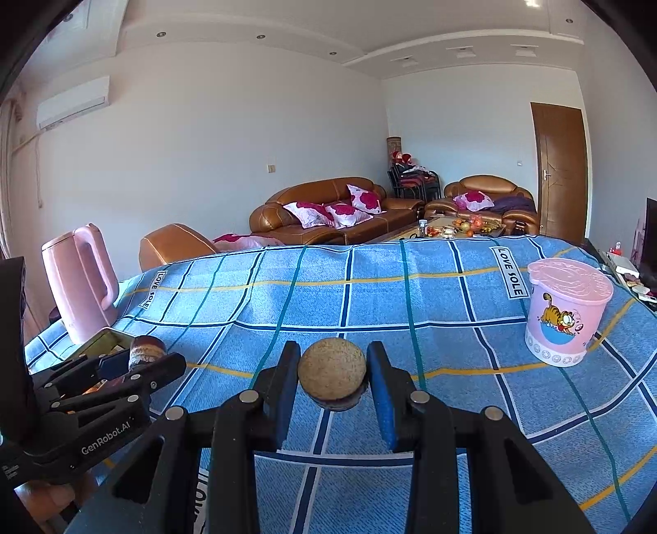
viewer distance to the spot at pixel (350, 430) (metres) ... 0.164
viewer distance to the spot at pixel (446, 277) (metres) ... 0.308
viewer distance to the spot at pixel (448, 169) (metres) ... 3.429
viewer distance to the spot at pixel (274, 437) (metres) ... 0.063
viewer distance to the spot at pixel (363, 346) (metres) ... 0.250
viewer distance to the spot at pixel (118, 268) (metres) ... 1.636
